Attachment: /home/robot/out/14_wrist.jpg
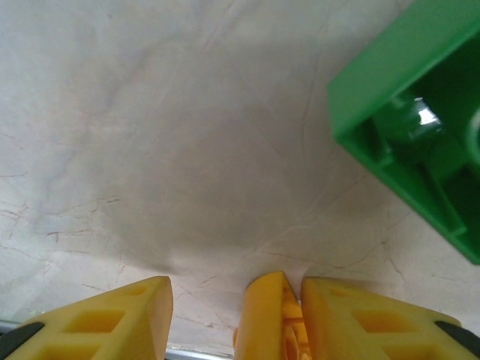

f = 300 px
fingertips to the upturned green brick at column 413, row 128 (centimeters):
3.1 to the right, 5.8 up and 1.7 back
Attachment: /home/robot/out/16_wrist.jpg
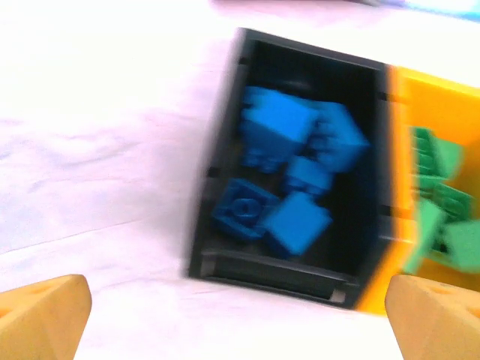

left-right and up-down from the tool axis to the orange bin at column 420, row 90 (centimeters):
14.6 to the right and 3.6 up
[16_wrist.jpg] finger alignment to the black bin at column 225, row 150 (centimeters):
0.7 to the left and 1.0 up
